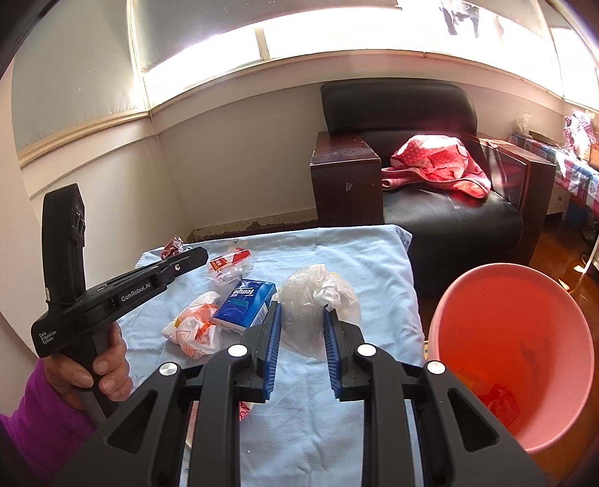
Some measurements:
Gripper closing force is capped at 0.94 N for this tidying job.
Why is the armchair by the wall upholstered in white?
It isn't white; the armchair's upholstery is black.
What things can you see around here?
I can see a cloth-covered table with crumpled bags and a blue packet, a pink bucket, an armchair with a red patterned cloth on it, and a hand holding a black device.
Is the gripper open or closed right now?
The gripper is open, with a gap between its two jaws.
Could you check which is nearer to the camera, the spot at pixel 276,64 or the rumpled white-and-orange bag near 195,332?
the rumpled white-and-orange bag near 195,332
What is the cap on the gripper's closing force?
0.94 N
